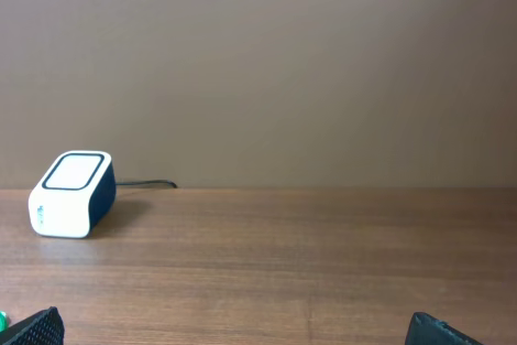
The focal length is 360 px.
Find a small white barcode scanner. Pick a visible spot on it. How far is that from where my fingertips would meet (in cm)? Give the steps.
Where the fingertips would meet: at (233, 328), depth ≈ 9.5 cm
Small white barcode scanner: at (73, 196), depth ≈ 47.9 cm
Forward = object depth − fingertip depth = 47.9 − 9.5 = 38.4 cm
Right of the fingertips ≈ -21.7 cm
Down from the fingertips ≈ -3.5 cm
Distance = √(forward² + right² + down²) = √(38.4² + (-21.7)² + (-3.5)²) = 44.2 cm
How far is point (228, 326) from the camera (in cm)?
34.2
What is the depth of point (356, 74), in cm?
55.2
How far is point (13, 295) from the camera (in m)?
0.387
